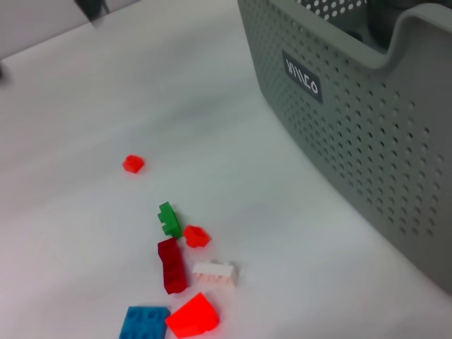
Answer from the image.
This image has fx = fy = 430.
Is the separate tiny red block at 196,236 more than 4 cm in width? Reply YES or NO. NO
camera to the small red block at 134,162 distance pls
Use centimeters. Its depth is about 42.9 cm.
How wide should I open the fingers to get around the small red block at 134,162 (centimeters)? Probably around 1.8 cm.
What is the distance between the camera and the grey-green storage bin (centimeters)? The depth is 24.0 cm.
